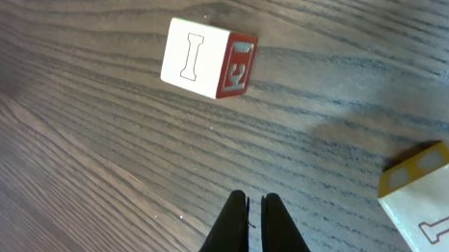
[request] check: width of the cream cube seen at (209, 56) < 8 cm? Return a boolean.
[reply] true
